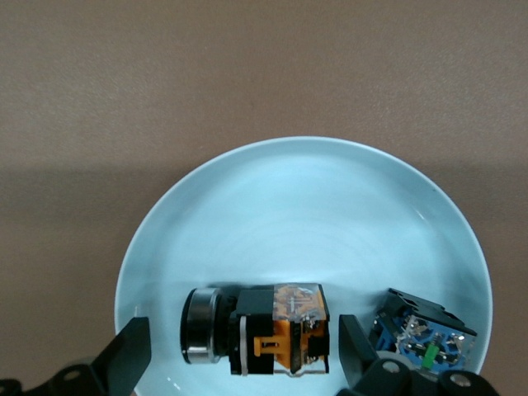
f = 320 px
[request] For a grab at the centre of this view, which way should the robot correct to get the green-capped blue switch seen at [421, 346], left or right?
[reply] right
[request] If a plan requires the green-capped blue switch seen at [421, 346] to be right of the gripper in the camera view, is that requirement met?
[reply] yes
